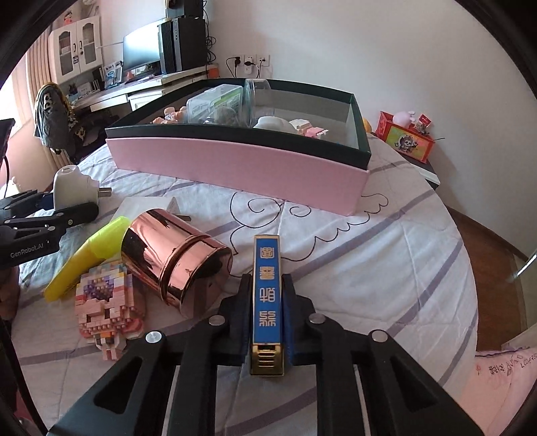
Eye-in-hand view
If the camera image is displayed rotated a half-turn, which side, left or right, would the blue-and-yellow bar be on relative to the pink brick toy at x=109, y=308? left
Reading the scene right to left like a line of text, which comes first, the pink brick toy or the blue-and-yellow bar? the blue-and-yellow bar
If a pan meant to centre the rose-gold cylinder at x=181, y=264 went the right way but far too far, which edge of the view would the rose-gold cylinder at x=181, y=264 drift toward, right or left? right
Would the pink box at x=297, y=177 fit inside a box that only just holds the blue-and-yellow bar? no
If the gripper ignored the item closer to the image's bottom edge, which of the rose-gold cylinder at x=181, y=264 or the blue-and-yellow bar would it pick? the rose-gold cylinder
